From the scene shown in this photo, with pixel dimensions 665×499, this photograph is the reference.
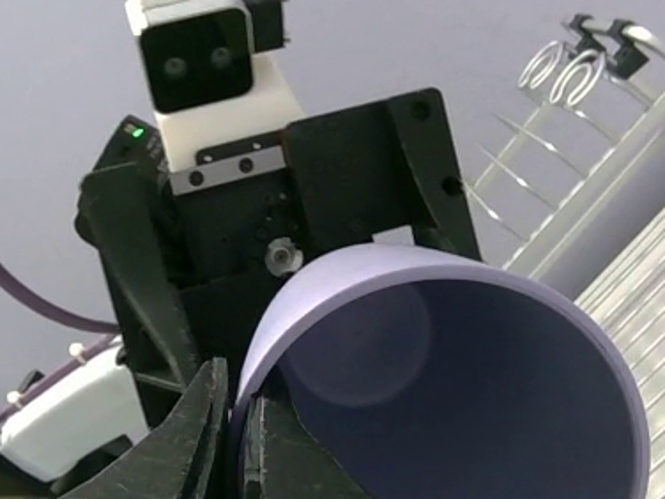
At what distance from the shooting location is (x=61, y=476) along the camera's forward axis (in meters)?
0.491

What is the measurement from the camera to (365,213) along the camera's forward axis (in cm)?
27.4

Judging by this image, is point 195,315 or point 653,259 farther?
point 653,259

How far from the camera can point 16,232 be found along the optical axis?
0.759 m

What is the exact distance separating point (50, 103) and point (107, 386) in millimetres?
412

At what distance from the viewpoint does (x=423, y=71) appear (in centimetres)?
73.7

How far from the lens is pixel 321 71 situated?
72.9cm

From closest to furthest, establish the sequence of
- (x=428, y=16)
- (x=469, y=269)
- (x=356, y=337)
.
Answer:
(x=469, y=269)
(x=356, y=337)
(x=428, y=16)

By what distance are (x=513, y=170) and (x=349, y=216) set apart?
54.5cm

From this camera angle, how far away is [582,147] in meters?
0.776

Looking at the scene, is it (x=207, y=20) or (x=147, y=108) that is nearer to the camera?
(x=207, y=20)

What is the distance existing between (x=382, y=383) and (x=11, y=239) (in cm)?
66.9

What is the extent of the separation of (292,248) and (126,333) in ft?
0.239

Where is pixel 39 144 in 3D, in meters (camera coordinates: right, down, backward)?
(-0.315, -0.114, -0.731)

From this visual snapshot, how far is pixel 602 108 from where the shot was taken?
30.13 inches

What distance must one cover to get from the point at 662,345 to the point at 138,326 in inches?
21.14

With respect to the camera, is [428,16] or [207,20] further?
[428,16]

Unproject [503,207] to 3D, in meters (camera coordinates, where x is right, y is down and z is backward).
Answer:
(0.187, -0.045, -0.791)

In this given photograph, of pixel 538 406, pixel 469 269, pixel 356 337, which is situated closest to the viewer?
pixel 469 269

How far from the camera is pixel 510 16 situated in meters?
0.727

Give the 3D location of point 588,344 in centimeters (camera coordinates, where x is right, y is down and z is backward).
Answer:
(4.8, 1.8, -13.4)

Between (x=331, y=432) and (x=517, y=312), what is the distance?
6.8cm

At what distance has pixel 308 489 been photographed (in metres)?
0.078
